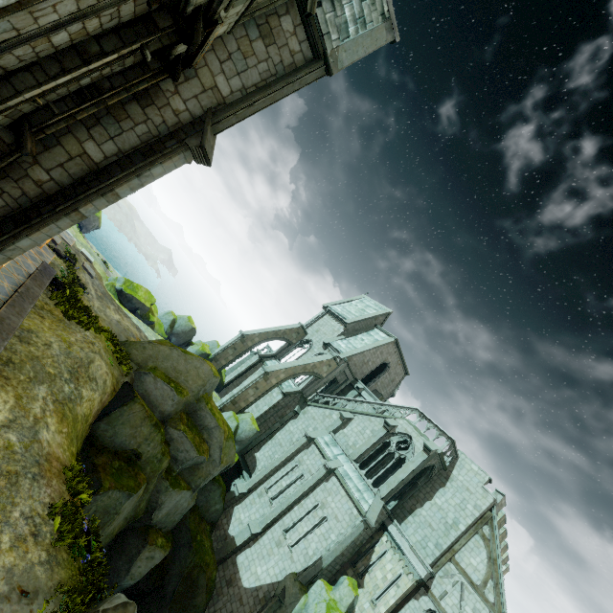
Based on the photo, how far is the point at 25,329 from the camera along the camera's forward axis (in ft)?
35.8

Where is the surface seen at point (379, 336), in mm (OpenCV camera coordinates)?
(8038, 3310, 33625)

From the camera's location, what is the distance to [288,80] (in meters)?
10.9

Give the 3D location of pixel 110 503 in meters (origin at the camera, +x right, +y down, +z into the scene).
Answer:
(-7.46, 7.50, 11.68)

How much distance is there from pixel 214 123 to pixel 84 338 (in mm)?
10576

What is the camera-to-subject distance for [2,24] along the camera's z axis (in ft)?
12.8

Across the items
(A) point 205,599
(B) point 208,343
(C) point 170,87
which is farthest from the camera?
(B) point 208,343

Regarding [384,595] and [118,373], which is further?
[384,595]

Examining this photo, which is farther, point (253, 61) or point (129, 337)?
point (129, 337)

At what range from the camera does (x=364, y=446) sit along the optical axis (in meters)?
23.5

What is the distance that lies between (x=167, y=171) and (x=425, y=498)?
25.4 metres

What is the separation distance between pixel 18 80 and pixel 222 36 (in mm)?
6818

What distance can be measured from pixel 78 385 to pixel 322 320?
27.1 metres

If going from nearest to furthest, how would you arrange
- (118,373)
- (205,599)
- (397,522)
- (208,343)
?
(118,373), (205,599), (397,522), (208,343)

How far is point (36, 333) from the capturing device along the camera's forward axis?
1127 centimetres

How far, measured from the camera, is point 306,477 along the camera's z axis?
74.9 ft

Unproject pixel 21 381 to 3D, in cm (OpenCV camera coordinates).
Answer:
(-864, 228, 929)

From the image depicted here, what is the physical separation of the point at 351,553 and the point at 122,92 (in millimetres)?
27013

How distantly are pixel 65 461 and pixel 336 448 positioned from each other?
739 inches

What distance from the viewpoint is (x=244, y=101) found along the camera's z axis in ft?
34.4

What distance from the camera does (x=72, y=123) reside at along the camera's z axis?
8.85 meters

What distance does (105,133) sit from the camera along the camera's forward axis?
9273 millimetres

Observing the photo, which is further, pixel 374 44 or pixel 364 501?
pixel 364 501
